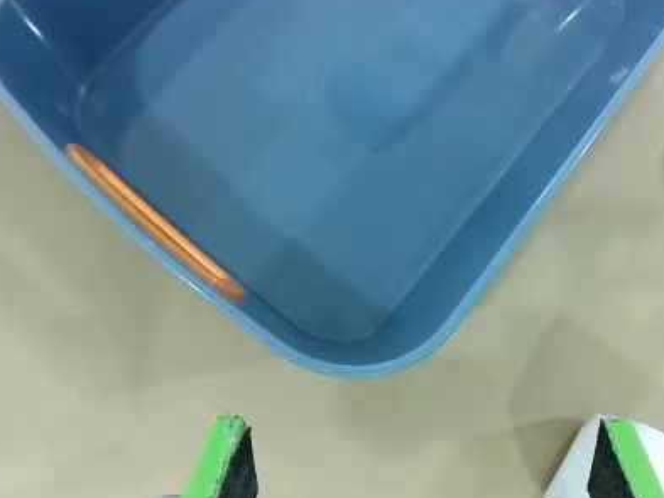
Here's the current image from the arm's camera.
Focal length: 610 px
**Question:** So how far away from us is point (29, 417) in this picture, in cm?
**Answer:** 25.8 cm.

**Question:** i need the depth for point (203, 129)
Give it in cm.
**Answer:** 27.4 cm.

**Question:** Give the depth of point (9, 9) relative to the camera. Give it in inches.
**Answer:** Maybe 7.6 in.

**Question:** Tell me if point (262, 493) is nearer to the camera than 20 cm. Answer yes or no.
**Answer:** No.

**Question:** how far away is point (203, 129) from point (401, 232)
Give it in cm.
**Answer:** I get 10.1 cm.

